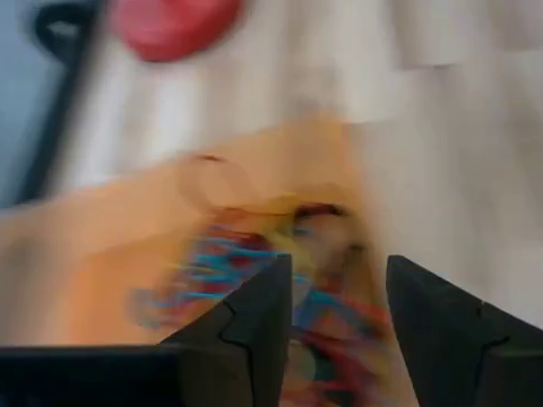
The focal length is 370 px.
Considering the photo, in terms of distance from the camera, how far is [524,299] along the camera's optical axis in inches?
7.56

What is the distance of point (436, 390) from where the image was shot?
0.235 feet

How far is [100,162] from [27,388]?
13.41 inches

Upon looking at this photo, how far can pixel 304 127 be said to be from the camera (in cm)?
21.4

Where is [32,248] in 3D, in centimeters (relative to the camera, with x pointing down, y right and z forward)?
(3.2, -17.2, 28.0)

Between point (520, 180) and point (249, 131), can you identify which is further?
point (249, 131)

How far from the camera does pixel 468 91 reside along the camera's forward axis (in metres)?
0.258

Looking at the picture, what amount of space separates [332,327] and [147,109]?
10.41 inches

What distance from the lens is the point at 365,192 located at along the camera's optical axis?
251mm

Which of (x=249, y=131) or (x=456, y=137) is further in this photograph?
(x=249, y=131)

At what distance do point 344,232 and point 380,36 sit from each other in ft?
0.591

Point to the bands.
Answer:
(243, 277)

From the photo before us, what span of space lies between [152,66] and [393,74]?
0.787 ft

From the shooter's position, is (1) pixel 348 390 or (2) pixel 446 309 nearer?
(2) pixel 446 309

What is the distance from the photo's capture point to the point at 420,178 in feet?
0.794

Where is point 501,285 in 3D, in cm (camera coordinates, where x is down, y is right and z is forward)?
(4.8, 13.3, 19.9)

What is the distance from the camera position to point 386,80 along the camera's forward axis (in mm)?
285

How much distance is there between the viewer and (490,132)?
23.9 cm
